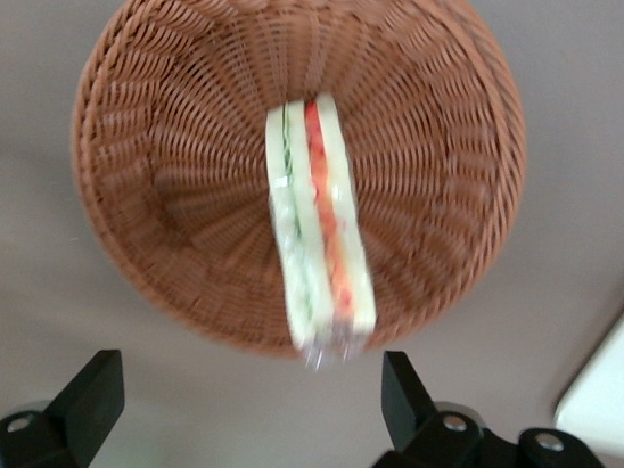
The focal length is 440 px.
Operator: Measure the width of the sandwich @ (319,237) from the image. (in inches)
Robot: Around 1.9 in across.
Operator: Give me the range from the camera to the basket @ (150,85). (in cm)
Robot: That's 30.3 cm.
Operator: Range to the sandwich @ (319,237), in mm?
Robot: Somewhere near 257 mm.
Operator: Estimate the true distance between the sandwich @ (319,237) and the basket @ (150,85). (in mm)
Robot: Around 158 mm.
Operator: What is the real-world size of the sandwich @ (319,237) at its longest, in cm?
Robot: Estimated 15.8 cm.
